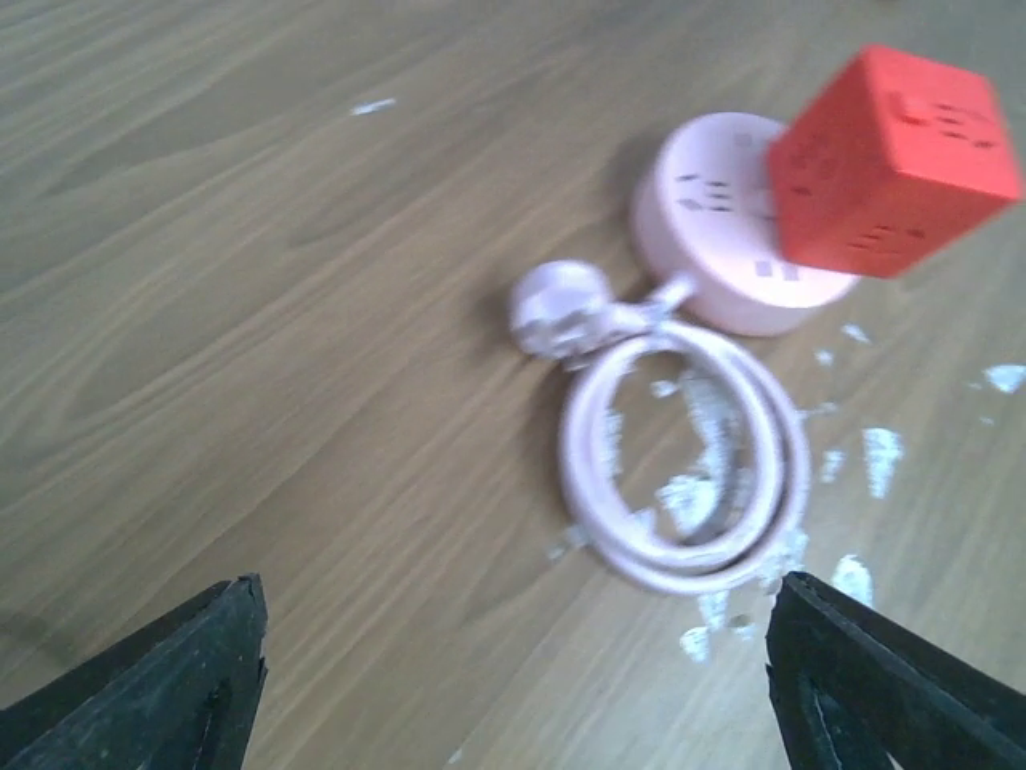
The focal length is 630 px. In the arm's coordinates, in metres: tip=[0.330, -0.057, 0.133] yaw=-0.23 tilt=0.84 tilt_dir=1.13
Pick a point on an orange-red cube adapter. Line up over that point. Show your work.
Orange-red cube adapter: at (900, 159)
Spot straight below the gripper: (430, 628)
Error right in the image: about 0.143 m
Error up in the image: about 0.145 m
Image right, in the arm's axes = (cos(yaw), sin(yaw)) = (cos(-0.23), sin(-0.23)) = (0.974, -0.228)
Image up, in the arm's axes = (-sin(yaw), cos(yaw)) = (0.228, 0.974)
Move = error right * image right + error up * image up = 0.143 * (0.974, -0.228) + 0.145 * (0.228, 0.974) = (0.172, 0.109) m
Goal = tip + move = (0.330, -0.057) + (0.172, 0.109) = (0.502, 0.052) m
Length of the move = sqrt(0.172^2 + 0.109^2) = 0.204 m
Lined up before moving (within 0.02 m)? 0.204 >= 0.02, so no
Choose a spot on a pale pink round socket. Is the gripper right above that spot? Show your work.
Pale pink round socket: at (702, 220)
Spot straight below the gripper: (430, 628)
Error right in the image: about 0.104 m
Error up in the image: about 0.157 m
Image right, in the arm's axes = (cos(yaw), sin(yaw)) = (cos(-0.23), sin(-0.23)) = (0.974, -0.228)
Image up, in the arm's axes = (-sin(yaw), cos(yaw)) = (0.228, 0.974)
Move = error right * image right + error up * image up = 0.104 * (0.974, -0.228) + 0.157 * (0.228, 0.974) = (0.137, 0.129) m
Goal = tip + move = (0.330, -0.057) + (0.137, 0.129) = (0.467, 0.072) m
Length of the move = sqrt(0.137^2 + 0.129^2) = 0.188 m
Lined up (within 0.02 m)? 0.188 >= 0.02, so no
